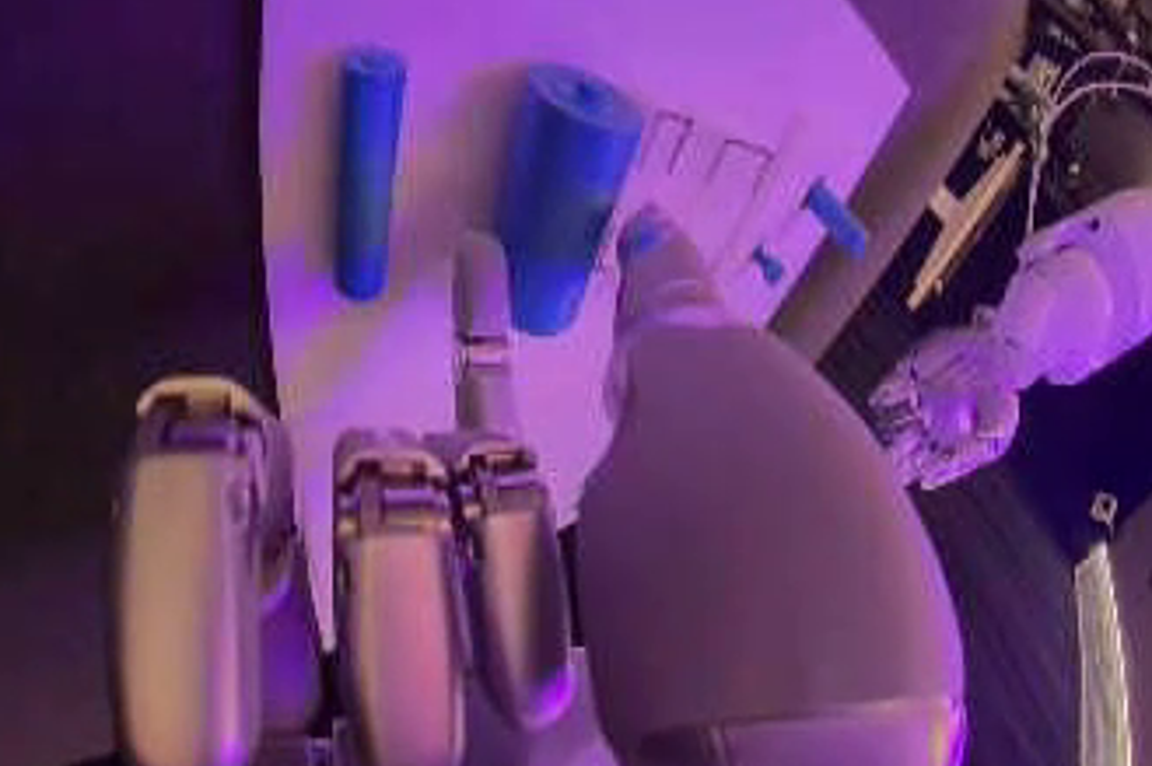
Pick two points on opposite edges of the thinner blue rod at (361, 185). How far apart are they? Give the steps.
Real size ≈ 4.9 cm
Opposite edges: (352, 298), (374, 50)
Size in pixels = √((374 - 352)² + (298 - 50)²) = 249 px
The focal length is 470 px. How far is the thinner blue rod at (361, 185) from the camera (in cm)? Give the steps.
Distance from the camera = focal length × real size / size in pixels = 470 × 4.9 / 249 = 9.2 cm
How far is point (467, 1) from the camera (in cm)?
9.7
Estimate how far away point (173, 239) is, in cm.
8.6
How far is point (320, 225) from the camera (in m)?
0.111
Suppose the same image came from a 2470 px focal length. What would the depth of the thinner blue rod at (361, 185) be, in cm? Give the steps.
Distance from the camera = focal length × real size / size in pixels = 2470 × 4.9 / 249 = 48.6 cm
